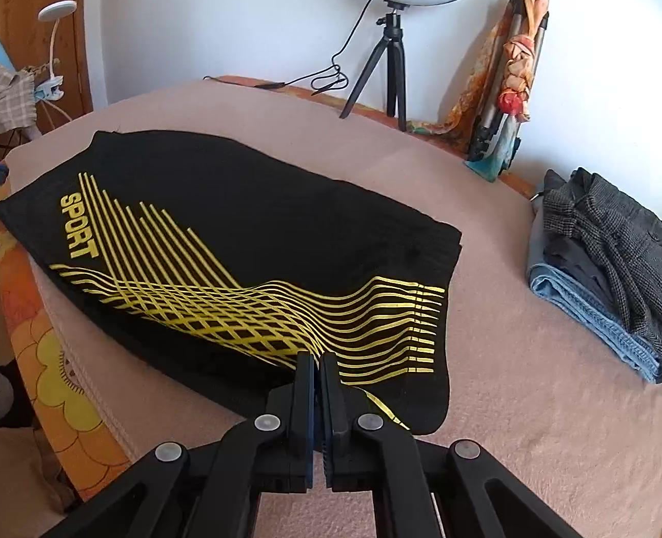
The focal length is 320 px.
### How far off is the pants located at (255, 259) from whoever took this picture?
Approximately 20.6 cm.

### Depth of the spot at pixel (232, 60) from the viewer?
Approximately 69.1 cm.

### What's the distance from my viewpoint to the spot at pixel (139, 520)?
Around 3.7 cm.

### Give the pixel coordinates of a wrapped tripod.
(510, 75)

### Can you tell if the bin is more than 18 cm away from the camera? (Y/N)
I don't see any bin in this image.

